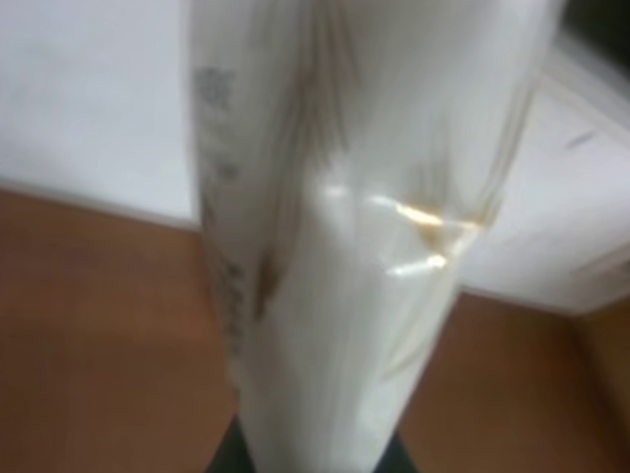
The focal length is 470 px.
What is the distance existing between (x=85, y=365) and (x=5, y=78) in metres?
0.261

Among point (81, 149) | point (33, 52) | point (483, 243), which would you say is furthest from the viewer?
point (483, 243)

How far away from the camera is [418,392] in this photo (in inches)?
25.46

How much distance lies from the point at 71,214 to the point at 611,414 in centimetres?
99.2

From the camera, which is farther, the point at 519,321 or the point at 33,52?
the point at 519,321

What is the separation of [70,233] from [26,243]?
0.138ft

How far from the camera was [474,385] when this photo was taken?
0.719 meters

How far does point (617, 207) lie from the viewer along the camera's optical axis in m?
0.686

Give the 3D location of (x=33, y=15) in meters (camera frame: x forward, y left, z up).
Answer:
(0.351, 0.212, 0.167)

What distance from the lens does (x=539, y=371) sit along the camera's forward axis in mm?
835

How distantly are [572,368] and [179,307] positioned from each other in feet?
2.544

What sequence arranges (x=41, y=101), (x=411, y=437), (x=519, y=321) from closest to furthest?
1. (x=41, y=101)
2. (x=411, y=437)
3. (x=519, y=321)

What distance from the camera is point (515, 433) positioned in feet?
2.341

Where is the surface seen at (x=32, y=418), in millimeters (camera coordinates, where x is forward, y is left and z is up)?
(391, 236, -152)

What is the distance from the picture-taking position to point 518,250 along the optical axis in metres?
0.764

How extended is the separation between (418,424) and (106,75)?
1.782 ft

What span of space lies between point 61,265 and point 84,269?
0.86 inches

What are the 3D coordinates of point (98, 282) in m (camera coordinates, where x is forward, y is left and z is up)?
(0.483, 0.222, -0.048)

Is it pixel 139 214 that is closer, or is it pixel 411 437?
pixel 139 214

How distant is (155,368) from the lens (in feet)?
1.539

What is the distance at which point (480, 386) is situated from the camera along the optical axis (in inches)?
28.48

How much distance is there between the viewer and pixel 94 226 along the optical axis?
0.512 metres

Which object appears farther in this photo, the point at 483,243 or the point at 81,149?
the point at 483,243
